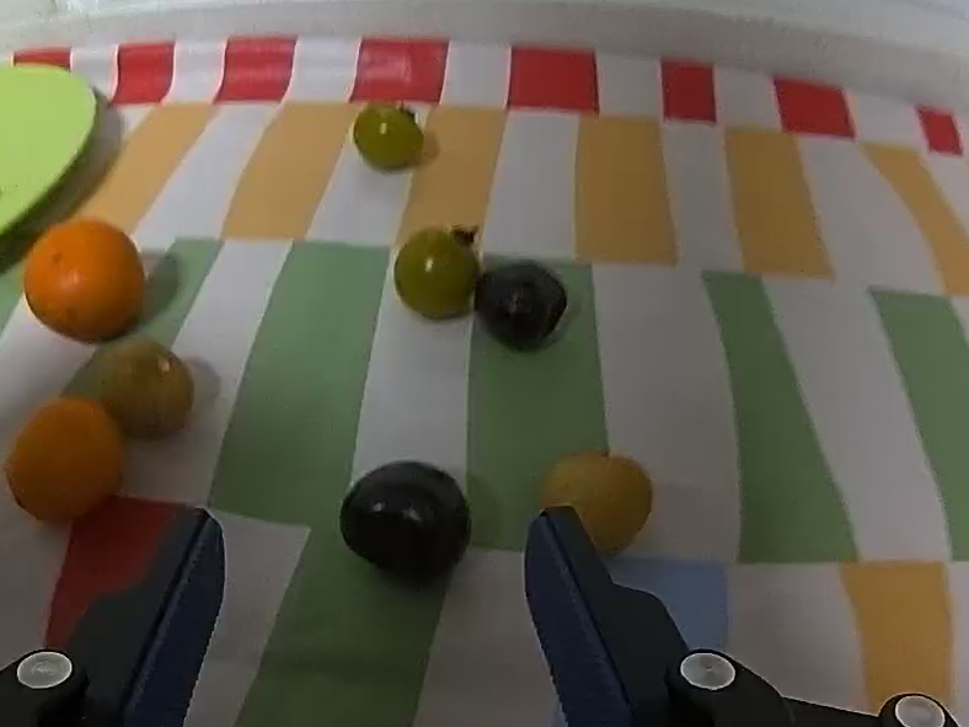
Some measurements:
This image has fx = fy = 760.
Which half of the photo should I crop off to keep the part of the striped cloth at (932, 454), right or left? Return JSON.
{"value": "left"}
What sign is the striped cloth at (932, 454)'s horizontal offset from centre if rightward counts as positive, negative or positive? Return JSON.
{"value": "positive"}
